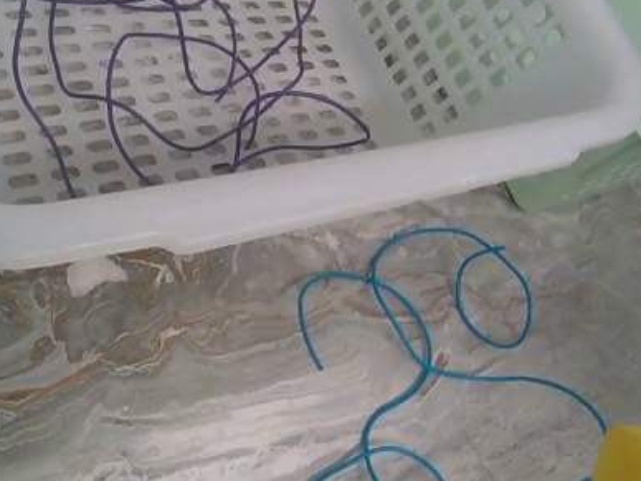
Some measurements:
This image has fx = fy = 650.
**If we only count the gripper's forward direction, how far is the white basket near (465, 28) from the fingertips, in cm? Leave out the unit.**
23.0

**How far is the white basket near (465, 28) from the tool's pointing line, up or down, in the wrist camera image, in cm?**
up 2.4

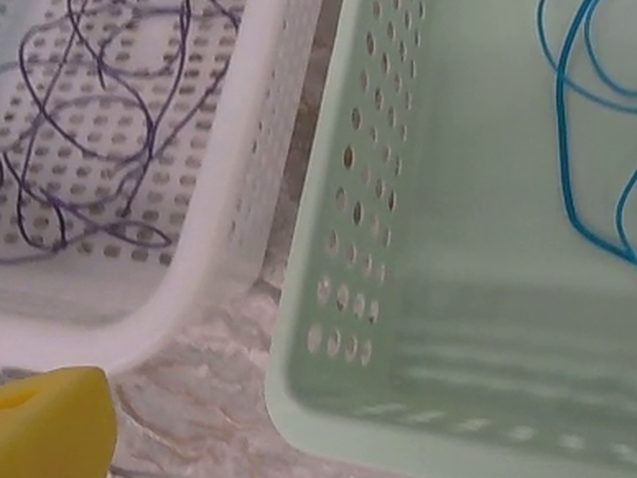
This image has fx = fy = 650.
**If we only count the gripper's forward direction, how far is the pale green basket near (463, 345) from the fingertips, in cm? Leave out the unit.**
12.1

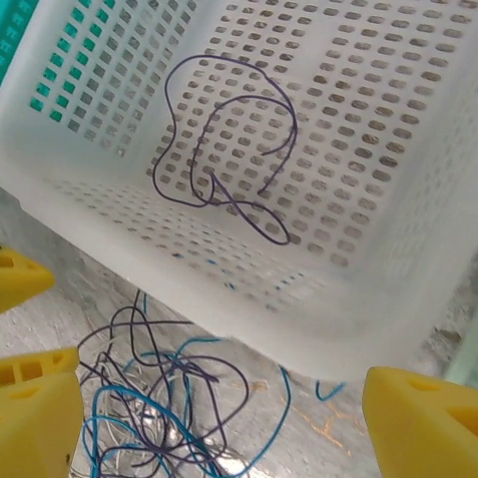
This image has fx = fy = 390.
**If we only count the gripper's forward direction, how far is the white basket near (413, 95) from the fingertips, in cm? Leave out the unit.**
18.0

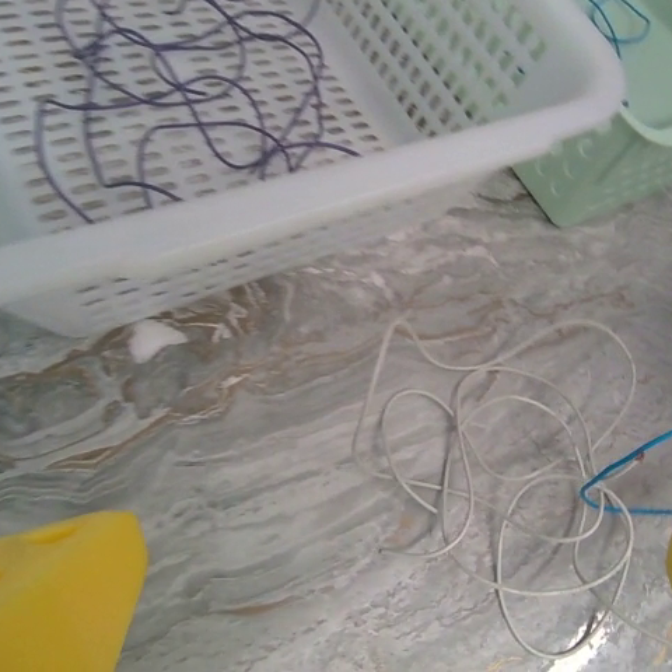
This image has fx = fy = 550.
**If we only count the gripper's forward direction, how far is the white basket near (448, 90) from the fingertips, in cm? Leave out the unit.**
23.0

